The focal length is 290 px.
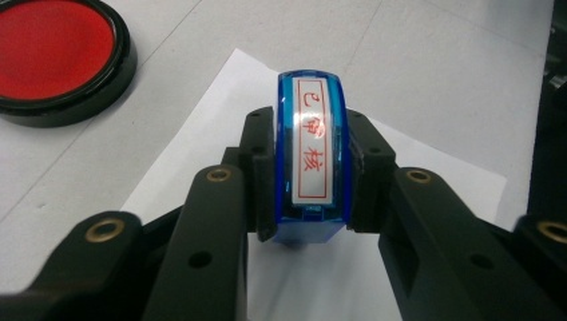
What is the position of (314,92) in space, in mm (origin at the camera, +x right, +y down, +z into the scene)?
(11, -23, 100)

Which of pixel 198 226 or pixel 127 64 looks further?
pixel 127 64

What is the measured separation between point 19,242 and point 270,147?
0.103 metres

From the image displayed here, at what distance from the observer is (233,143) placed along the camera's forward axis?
133mm

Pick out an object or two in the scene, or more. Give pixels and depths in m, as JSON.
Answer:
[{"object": "blue stamp", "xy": [310, 154], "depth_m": 0.094}]

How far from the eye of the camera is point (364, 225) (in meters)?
0.093

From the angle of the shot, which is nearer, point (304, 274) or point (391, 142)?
point (304, 274)

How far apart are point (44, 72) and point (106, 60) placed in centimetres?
2.5

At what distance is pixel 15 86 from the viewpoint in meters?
0.119

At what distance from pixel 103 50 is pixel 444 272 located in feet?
0.498

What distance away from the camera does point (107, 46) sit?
0.131 metres

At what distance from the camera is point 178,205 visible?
120 mm

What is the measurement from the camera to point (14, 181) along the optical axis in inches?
4.59

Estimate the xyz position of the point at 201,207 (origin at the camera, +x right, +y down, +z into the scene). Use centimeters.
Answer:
(-1.9, 1.1, 6.6)

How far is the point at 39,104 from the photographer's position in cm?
11.7

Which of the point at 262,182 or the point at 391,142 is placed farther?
the point at 391,142

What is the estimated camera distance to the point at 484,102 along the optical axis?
0.525 ft

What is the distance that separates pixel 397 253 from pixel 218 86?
4.32 inches
